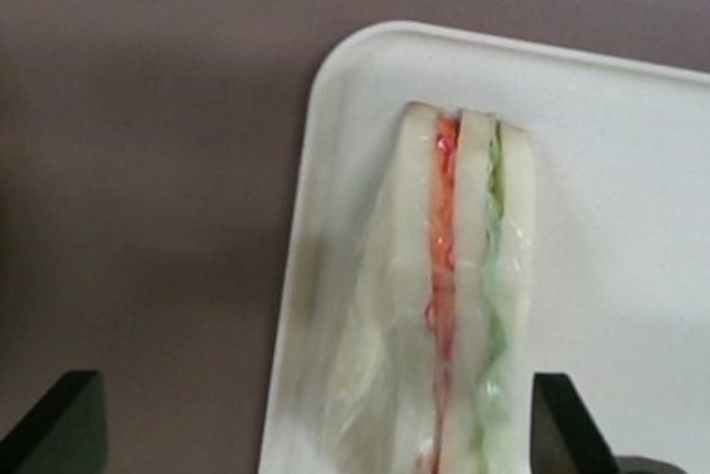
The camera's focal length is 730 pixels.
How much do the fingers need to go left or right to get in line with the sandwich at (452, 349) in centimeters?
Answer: 4.0 cm right
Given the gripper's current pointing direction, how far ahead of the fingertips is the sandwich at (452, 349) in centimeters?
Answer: ~9.5 cm
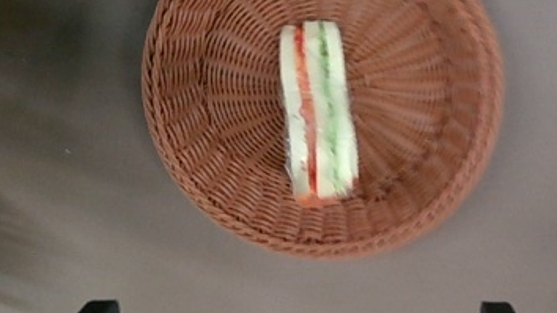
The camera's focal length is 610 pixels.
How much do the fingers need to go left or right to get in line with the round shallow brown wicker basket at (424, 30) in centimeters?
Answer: 7.6 cm right
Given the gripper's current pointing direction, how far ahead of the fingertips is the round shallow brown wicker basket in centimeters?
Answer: ~36.8 cm
